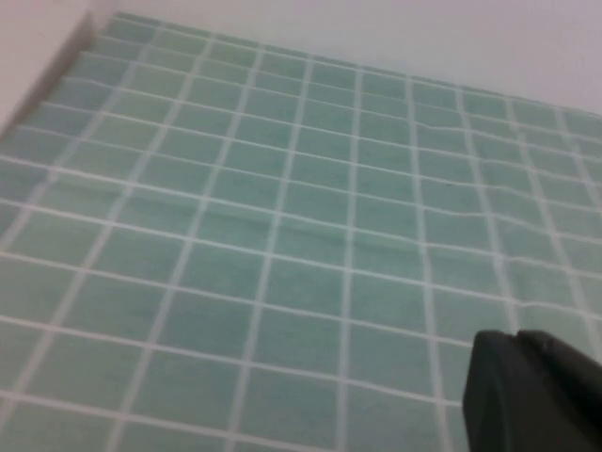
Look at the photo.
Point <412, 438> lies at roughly 29.1 centimetres from the camera.
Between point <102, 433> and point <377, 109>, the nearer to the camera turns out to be point <102, 433>.
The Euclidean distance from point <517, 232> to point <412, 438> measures 20.5 centimetres.
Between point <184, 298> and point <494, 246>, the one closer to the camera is point <184, 298>.
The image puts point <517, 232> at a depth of 43.3 centimetres.
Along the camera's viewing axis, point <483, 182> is 47.5 centimetres out.
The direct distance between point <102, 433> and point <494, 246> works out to 28.5 centimetres.
